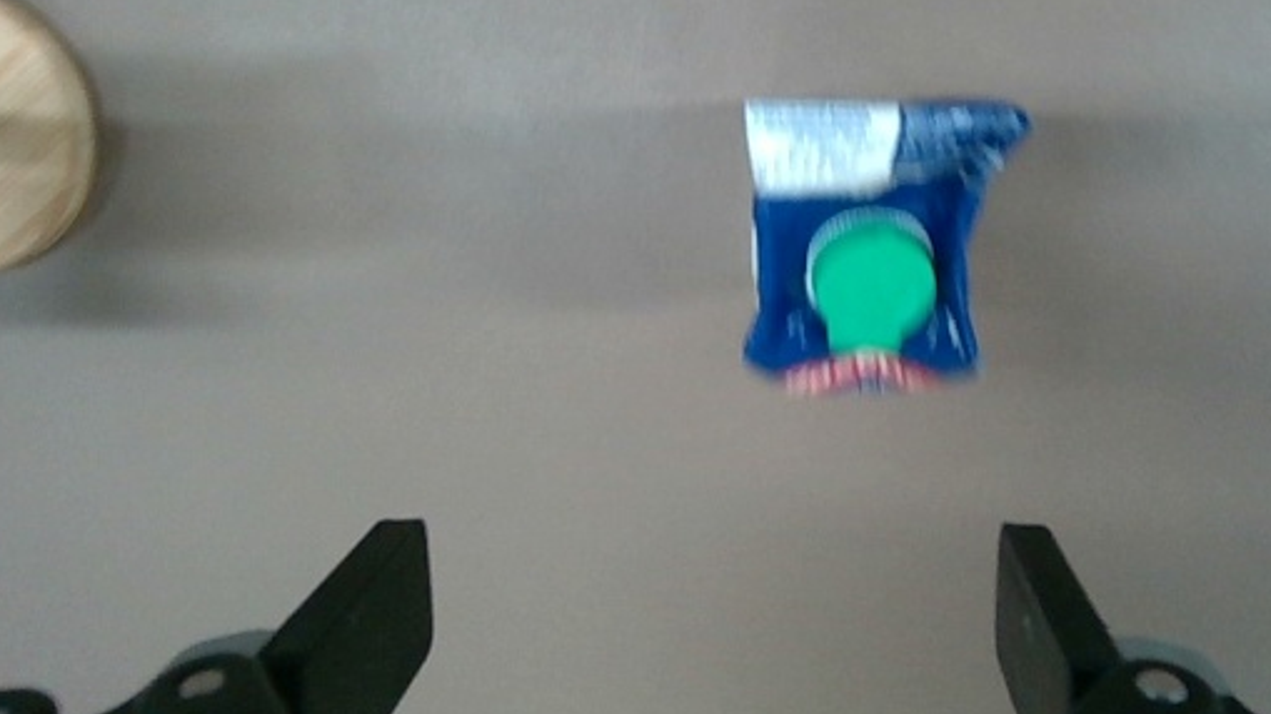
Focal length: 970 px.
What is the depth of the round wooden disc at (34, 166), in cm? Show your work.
Real size: about 10.9 cm
Edge pixels: (34, 13), (34, 258)
Apparent size = 258 - 13 = 245 px
Depth = focal length * real size / apparent size = 970 * 10.9 / 245 = 43.2 cm
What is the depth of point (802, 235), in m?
0.24
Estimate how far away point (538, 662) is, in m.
0.46
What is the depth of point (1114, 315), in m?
0.43
